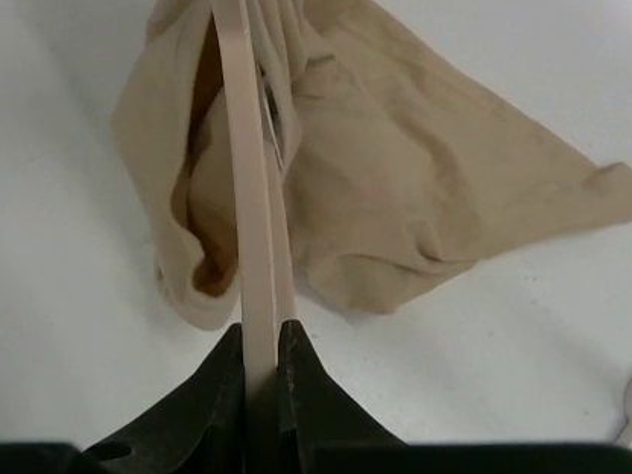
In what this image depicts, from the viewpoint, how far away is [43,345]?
1.187 feet

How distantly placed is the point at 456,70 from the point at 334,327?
0.237m

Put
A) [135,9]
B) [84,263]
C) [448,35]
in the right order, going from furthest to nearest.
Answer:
[448,35] > [135,9] > [84,263]

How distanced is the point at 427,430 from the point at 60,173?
0.302 meters

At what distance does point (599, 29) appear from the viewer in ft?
1.844

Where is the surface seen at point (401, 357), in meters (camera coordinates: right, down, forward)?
(0.058, 0.083, 0.412)

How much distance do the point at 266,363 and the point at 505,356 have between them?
1.158ft

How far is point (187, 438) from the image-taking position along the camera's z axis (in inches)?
3.03

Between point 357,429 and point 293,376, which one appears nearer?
point 357,429

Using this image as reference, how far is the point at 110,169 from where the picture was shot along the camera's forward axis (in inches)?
16.16

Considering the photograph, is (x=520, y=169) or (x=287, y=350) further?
(x=520, y=169)

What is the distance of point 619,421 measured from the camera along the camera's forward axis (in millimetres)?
431

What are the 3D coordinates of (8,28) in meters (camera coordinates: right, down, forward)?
(-0.224, -0.152, 0.430)

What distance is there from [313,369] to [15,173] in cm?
35.6

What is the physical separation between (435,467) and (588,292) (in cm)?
47.5

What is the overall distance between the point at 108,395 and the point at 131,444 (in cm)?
31.3

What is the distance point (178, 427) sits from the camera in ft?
0.267

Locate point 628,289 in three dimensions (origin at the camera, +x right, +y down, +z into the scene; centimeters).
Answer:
(24.2, 4.1, 47.2)

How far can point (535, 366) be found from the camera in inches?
17.00

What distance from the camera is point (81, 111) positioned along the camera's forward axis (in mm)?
421

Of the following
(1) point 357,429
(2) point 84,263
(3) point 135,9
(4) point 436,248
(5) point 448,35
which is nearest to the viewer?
(1) point 357,429

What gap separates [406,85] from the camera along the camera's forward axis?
1.546 ft

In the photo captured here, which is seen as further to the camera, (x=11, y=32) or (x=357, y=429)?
(x=11, y=32)
